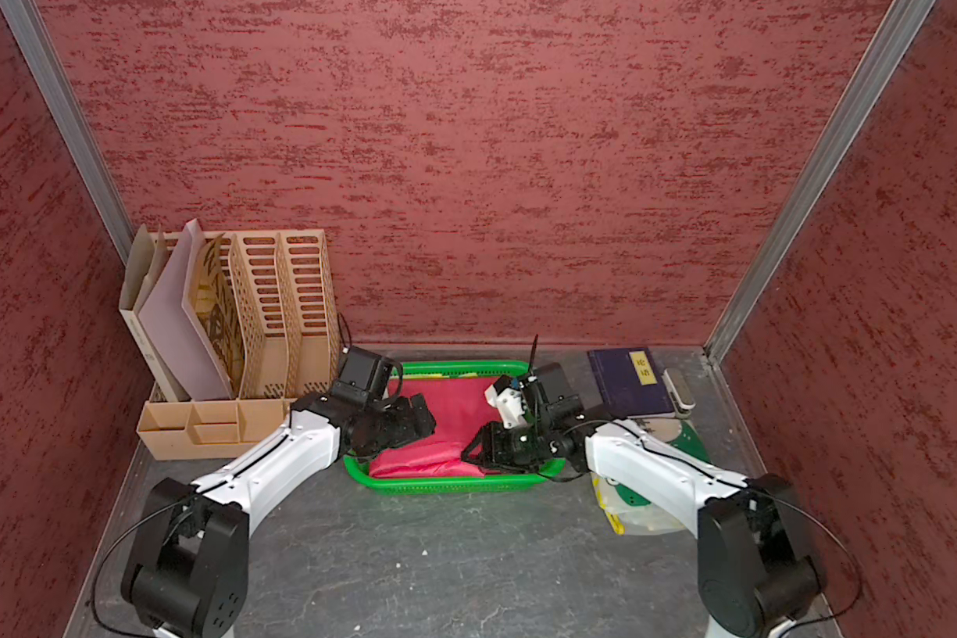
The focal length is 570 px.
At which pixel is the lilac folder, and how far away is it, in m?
(189, 366), 0.988 m
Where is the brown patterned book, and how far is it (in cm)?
(214, 300), 102.7 cm
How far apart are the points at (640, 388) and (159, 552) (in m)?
0.972
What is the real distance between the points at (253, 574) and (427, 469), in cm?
32.9
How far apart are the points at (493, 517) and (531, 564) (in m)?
0.102
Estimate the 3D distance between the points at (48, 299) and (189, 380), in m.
0.243
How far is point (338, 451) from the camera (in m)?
0.664
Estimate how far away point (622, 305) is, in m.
1.182
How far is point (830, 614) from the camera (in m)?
0.927
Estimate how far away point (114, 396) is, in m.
1.026
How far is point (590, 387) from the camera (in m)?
1.167
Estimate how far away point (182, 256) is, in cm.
95.0
